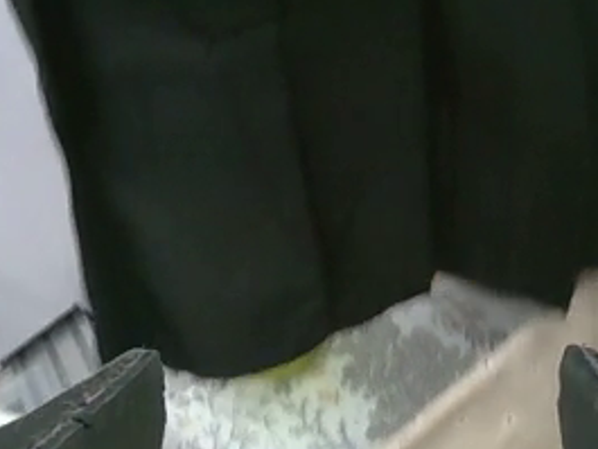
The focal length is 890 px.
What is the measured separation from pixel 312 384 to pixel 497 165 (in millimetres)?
401

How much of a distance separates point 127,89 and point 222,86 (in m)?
0.04

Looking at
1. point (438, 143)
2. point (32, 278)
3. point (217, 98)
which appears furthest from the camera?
point (32, 278)

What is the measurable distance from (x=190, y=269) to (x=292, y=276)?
0.04m

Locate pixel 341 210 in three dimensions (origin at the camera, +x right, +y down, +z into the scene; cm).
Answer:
(1.8, -0.5, 36.5)

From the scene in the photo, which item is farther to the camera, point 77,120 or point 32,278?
point 32,278

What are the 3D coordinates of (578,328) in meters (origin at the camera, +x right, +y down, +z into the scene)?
(0.149, 0.055, 0.461)

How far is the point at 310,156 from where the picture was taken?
0.35 m

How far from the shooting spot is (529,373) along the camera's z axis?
0.46 meters

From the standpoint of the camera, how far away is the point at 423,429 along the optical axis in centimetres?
44.1

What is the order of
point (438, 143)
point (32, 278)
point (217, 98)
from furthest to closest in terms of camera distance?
point (32, 278), point (438, 143), point (217, 98)

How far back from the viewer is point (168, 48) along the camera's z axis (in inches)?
12.54

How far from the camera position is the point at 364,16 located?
33.4 cm

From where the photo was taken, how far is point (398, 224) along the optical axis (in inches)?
14.56

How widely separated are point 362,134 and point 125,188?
94 millimetres

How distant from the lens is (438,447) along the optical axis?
452 millimetres

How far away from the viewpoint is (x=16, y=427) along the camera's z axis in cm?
10.8

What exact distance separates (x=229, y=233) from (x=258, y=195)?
1.9 centimetres

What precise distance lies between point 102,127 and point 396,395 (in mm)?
418

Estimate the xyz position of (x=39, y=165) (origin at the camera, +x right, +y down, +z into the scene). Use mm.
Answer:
(-239, -54, 845)

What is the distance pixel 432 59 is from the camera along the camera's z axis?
35.5 cm

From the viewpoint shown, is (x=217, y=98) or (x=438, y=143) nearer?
(x=217, y=98)
